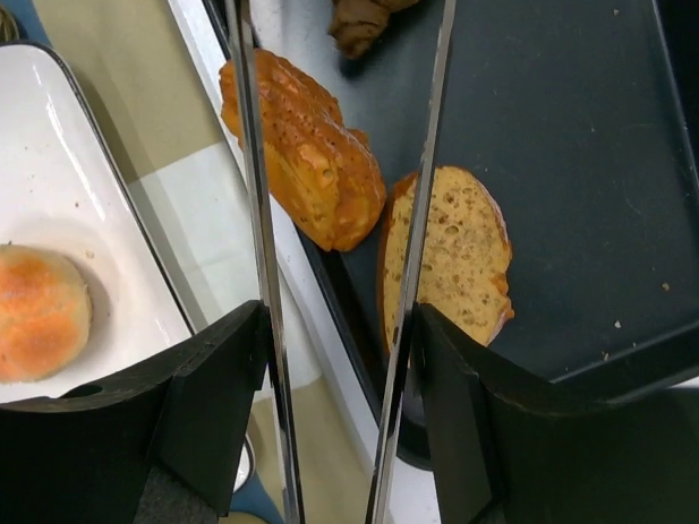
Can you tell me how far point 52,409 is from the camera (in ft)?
0.19

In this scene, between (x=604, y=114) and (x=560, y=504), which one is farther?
(x=604, y=114)

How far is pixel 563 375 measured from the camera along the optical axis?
271mm

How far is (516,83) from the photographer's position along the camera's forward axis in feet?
0.78

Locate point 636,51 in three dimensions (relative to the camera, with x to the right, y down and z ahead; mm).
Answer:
(159, -117, 239)

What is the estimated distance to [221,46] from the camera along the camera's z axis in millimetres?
227

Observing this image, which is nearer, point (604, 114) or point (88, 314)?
point (88, 314)

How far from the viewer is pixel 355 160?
20.0cm

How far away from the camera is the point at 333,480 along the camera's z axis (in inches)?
10.47

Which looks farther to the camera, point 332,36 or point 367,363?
point 367,363

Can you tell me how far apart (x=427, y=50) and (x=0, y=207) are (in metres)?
0.24

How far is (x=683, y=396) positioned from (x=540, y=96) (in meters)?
0.24

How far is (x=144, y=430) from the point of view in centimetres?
7.0

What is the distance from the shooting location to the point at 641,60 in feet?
0.79

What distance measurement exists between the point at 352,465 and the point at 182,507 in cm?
19.7

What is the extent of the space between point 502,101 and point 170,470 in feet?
0.77

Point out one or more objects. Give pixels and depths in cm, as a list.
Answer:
- dark brown pastry (368, 8): 19.6 cm
- long golden roll (307, 151): 19.7 cm
- black tray (572, 156): 24.8 cm
- bread slice (448, 252): 23.3 cm

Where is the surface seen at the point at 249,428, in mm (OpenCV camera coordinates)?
(-57, 95, 256)
